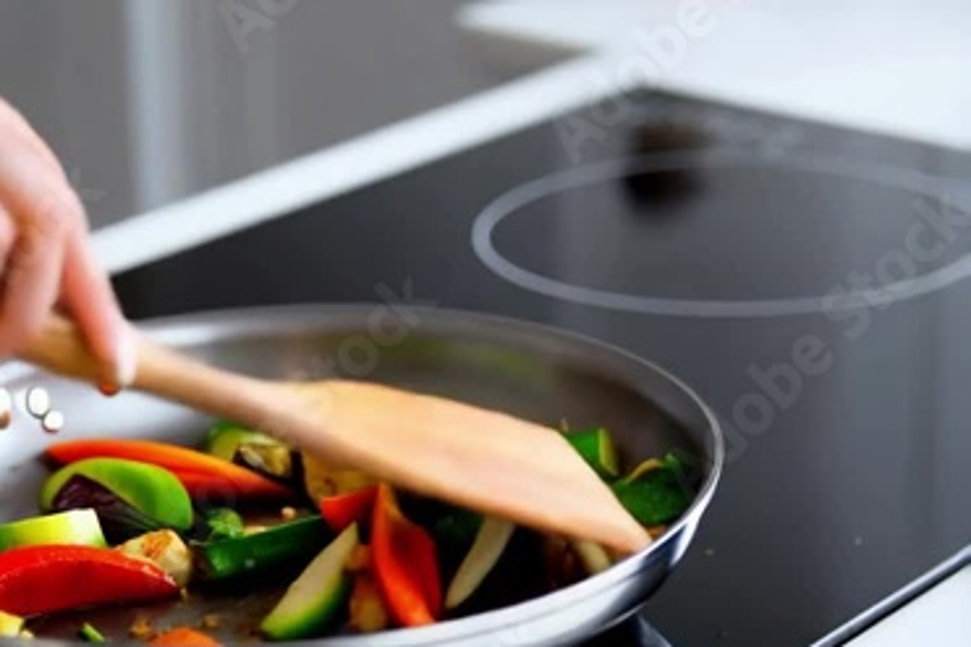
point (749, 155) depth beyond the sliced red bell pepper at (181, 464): 32.9 centimetres
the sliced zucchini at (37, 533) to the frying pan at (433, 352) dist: 16.5 centimetres
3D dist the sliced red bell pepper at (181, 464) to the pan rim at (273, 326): 6.8 centimetres
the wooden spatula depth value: 97.7 centimetres
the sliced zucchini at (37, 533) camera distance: 100.3 centimetres
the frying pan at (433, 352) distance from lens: 110.3 centimetres
